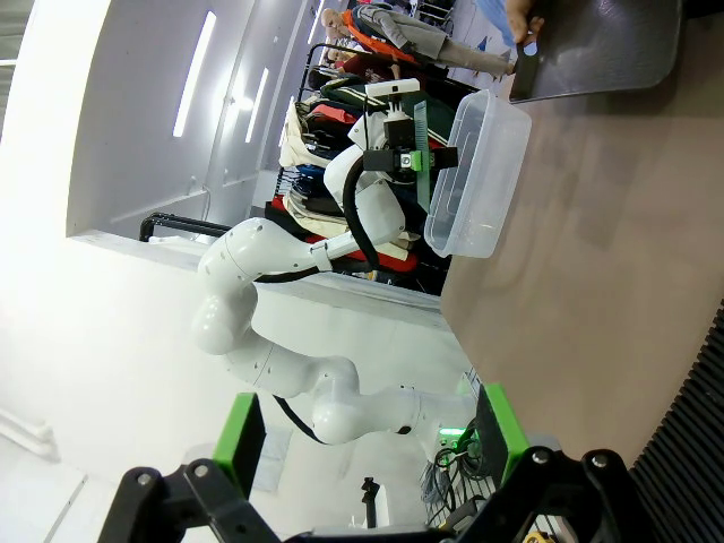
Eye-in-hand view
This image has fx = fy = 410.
Q1. the camera and the spot at (173, 131) less than 200 inches apart?
[A] No
[B] Yes
A1. [B] Yes

Q2. So how far away from us is the spot at (446, 129) in this picture?
[A] 68.6 inches
[B] 129.3 inches
[C] 19.3 inches
[D] 36.4 inches
A2. [A] 68.6 inches

Q3. How distant is the spot at (348, 399) from the spot at (173, 131)?
[A] 208.6 inches
[B] 116.2 inches
A3. [B] 116.2 inches

Q4. Tell me if the spot at (70, 134) is nearer to the camera than 100 inches.
[A] No
[B] Yes
A4. [B] Yes

Q5. depth from camera for the spot at (334, 393)
[A] 23.6 inches
[B] 35.0 inches
A5. [B] 35.0 inches

Q6. Say the depth of the spot at (348, 399).
[A] 23.7 inches
[B] 34.9 inches
[C] 51.4 inches
[D] 75.6 inches
A6. [B] 34.9 inches

Q7. Compute the norm of the vector from the spot at (267, 367) to the spot at (446, 129).
[A] 54.0 inches
[B] 115.5 inches
[C] 79.0 inches
[D] 168.8 inches
A7. [A] 54.0 inches

Q8. Estimate how far the spot at (334, 393) lies from the spot at (334, 388) in the physical scene.
A8. 0.5 inches.

